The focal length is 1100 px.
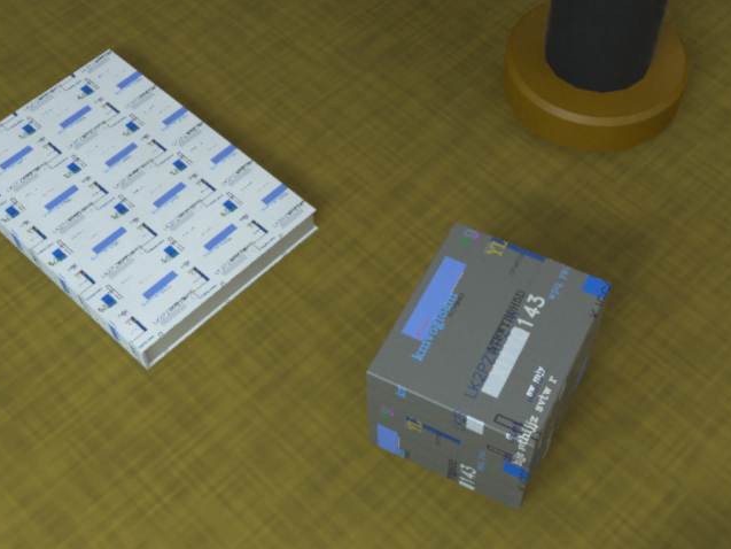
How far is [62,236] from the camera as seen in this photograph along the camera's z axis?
2.350ft

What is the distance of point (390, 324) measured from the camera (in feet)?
2.29

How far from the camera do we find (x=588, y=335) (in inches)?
23.47

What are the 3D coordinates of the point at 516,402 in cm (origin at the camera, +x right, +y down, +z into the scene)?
(7.9, 6.6, 56.8)

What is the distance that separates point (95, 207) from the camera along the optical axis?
0.73 metres

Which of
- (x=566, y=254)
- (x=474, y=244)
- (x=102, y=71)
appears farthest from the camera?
(x=102, y=71)

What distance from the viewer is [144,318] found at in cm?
68.0

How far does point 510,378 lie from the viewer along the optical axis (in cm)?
57.6

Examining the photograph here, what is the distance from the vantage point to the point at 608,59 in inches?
28.73

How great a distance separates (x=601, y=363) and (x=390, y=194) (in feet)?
0.61

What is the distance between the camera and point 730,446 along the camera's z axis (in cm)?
64.5

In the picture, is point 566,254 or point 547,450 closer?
point 547,450

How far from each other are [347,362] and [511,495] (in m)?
0.14

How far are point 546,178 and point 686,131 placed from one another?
0.11 metres

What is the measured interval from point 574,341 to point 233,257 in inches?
9.16

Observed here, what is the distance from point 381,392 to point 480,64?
12.94 inches

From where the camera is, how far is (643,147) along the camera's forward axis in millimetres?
774

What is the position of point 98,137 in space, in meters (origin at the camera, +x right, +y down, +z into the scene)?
(-0.185, -0.095, 0.763)

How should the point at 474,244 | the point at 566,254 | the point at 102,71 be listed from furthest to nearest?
the point at 102,71 > the point at 566,254 > the point at 474,244

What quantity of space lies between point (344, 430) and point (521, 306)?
0.446ft

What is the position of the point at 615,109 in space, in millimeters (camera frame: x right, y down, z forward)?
(171, -112, 748)

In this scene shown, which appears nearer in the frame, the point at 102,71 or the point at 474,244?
the point at 474,244
